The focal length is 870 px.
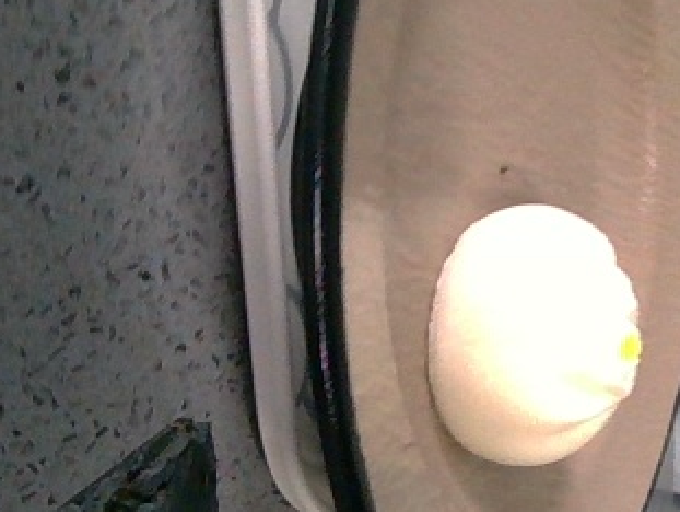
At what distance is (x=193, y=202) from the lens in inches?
6.40

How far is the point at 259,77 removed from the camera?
0.514 feet

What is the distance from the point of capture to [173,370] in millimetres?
162

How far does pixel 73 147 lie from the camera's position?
14.1 centimetres

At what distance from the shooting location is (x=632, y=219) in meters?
0.270

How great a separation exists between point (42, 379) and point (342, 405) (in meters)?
0.052

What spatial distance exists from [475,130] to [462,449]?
2.86 inches

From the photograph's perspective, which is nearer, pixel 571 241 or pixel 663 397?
pixel 571 241

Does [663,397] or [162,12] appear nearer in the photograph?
[162,12]

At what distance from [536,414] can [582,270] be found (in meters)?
0.031

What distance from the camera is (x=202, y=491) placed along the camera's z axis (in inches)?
3.89

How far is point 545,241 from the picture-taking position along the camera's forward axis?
0.588 feet

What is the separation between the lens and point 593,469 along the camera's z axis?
23.6cm

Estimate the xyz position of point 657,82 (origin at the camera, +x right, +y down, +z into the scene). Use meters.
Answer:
(0.101, -0.056, 0.266)

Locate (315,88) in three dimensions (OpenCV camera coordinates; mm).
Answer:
(-3, -20, 105)

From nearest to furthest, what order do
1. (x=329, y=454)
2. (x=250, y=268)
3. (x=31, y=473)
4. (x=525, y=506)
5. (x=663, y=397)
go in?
1. (x=329, y=454)
2. (x=31, y=473)
3. (x=250, y=268)
4. (x=525, y=506)
5. (x=663, y=397)

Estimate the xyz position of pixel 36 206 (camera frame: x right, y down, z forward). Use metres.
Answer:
(-0.044, -0.007, 0.137)

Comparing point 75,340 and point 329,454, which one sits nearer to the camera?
point 329,454

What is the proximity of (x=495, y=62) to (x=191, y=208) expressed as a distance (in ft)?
0.287

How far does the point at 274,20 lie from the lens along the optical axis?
0.529 ft

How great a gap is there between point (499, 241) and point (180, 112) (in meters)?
0.068

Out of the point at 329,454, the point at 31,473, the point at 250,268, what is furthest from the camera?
the point at 250,268
